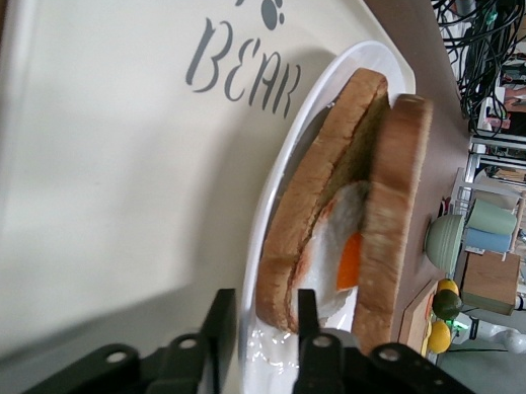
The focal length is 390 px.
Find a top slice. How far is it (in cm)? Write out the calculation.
Pixel: (394, 201)
Endpoints: (364, 219), (409, 228)
Size in pixels = √((409 - 364)² + (228 - 219)²) = 46 px
Actual size ≈ 1.9 cm
Distance from the camera = focal length × actual size / size in pixels = 390 × 1.9 / 46 = 16.1 cm
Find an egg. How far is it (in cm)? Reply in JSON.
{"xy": [333, 240], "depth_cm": 19.8}
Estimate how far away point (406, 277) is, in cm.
64.1
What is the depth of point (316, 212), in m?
0.185
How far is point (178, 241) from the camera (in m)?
0.150
